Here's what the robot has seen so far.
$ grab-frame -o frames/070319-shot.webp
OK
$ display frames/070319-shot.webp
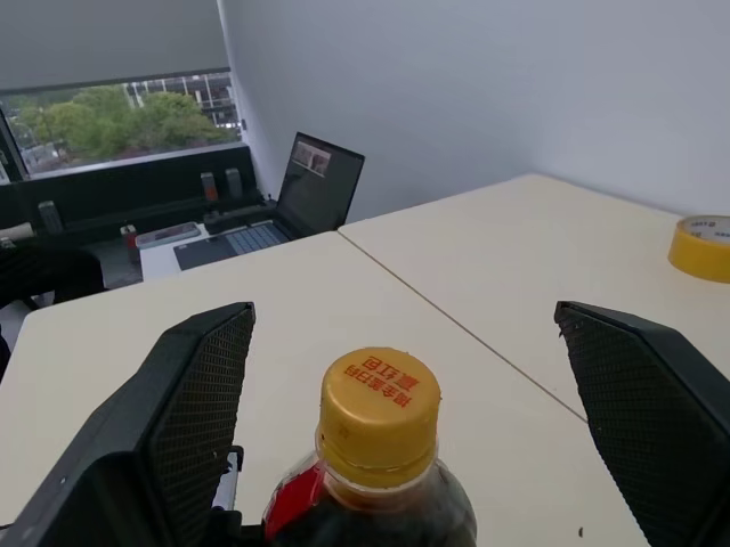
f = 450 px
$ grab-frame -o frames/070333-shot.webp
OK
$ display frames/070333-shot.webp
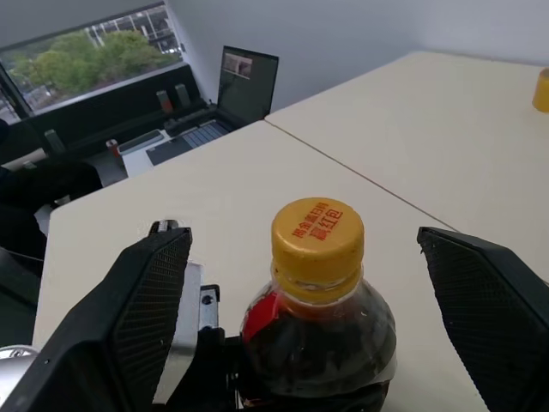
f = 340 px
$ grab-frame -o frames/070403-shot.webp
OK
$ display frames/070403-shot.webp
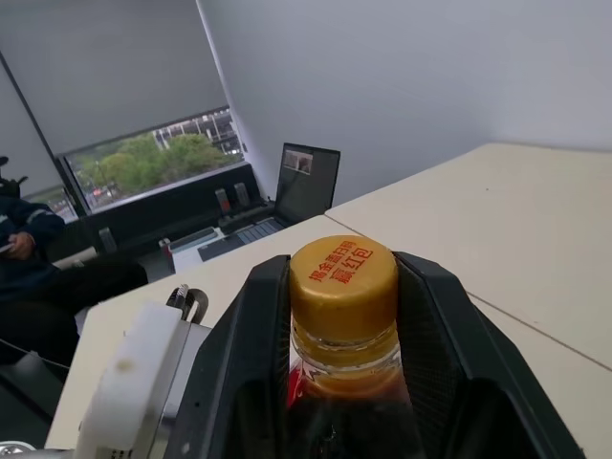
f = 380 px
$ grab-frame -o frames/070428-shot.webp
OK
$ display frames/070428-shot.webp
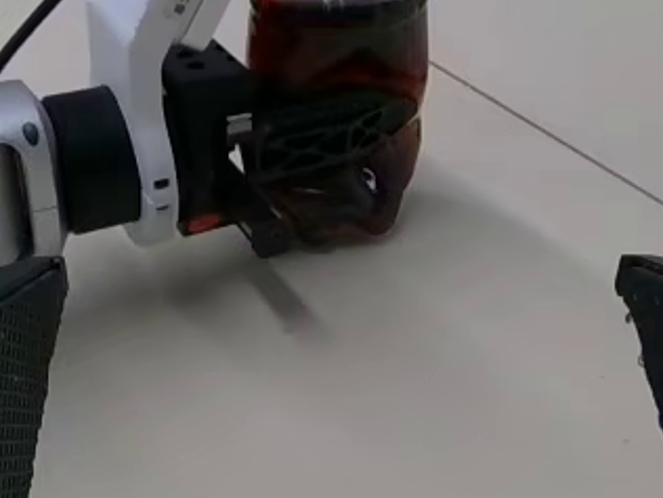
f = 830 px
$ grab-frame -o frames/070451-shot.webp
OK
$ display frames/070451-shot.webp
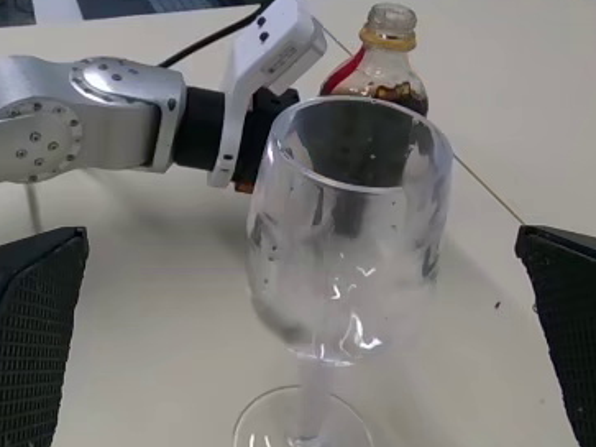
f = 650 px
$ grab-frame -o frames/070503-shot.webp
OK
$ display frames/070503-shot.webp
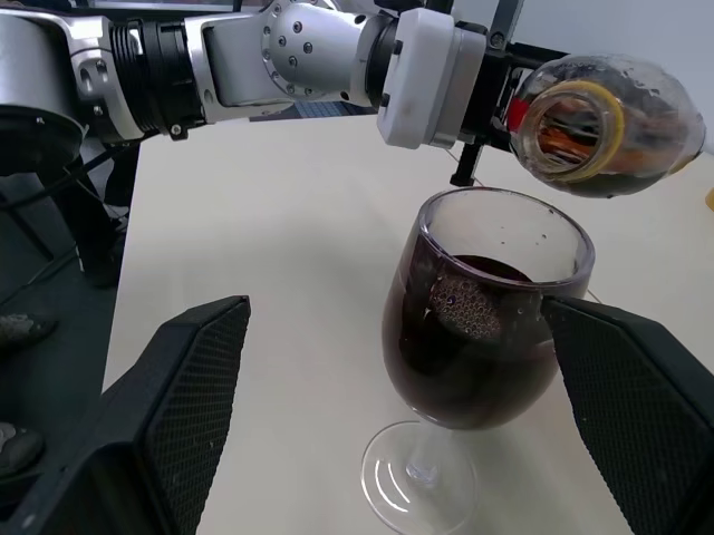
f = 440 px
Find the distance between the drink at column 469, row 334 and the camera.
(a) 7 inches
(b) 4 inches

a

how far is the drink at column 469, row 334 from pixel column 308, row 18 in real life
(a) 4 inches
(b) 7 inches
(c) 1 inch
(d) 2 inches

b

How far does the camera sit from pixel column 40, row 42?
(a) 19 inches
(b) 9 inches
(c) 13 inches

b

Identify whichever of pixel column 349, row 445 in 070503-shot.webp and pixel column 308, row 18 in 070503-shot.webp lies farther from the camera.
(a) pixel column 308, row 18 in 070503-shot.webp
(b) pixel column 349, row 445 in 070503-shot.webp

b

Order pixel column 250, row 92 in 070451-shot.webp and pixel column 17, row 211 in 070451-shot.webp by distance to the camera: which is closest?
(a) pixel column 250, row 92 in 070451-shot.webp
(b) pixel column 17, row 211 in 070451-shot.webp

a

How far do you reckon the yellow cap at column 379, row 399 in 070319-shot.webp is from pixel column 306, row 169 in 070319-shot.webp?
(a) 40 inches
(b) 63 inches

a

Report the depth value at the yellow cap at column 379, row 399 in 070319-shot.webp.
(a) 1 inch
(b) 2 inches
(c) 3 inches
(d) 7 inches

c

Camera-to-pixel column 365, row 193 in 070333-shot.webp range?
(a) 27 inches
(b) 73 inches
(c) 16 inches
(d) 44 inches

c

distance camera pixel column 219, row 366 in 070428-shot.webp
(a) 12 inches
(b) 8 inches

a

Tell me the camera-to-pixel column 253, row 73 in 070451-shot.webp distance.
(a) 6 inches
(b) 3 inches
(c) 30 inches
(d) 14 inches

d

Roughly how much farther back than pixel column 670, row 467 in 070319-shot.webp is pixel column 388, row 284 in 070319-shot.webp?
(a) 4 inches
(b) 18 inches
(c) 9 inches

b

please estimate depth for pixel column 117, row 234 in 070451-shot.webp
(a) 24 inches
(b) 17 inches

b

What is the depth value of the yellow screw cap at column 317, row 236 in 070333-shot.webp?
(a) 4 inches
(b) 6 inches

a

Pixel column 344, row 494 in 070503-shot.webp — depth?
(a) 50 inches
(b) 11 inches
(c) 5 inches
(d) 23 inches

b

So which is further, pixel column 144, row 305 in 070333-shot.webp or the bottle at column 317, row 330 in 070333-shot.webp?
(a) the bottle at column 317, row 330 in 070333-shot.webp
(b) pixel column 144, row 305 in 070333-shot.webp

a

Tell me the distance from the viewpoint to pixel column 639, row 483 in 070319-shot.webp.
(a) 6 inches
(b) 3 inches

b

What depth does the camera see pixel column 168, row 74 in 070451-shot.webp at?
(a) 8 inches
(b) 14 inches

b

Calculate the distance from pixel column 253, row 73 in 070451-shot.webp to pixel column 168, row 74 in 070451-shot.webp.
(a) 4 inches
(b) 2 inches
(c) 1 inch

b

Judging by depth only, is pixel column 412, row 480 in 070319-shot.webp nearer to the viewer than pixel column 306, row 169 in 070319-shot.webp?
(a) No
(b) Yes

b

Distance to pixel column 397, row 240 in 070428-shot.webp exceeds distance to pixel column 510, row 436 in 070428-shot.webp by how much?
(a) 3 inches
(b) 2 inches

a

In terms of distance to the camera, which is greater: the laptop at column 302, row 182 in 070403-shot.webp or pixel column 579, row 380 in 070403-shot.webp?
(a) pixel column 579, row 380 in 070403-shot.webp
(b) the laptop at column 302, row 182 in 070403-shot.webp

b

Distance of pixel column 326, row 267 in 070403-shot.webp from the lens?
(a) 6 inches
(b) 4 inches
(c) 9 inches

b

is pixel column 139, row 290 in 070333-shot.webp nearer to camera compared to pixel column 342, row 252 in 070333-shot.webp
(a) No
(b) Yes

b

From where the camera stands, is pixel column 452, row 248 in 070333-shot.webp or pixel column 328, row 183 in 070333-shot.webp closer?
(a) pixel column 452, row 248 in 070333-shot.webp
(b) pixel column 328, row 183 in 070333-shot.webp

a

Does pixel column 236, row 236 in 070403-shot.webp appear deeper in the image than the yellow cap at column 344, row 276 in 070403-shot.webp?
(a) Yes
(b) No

a

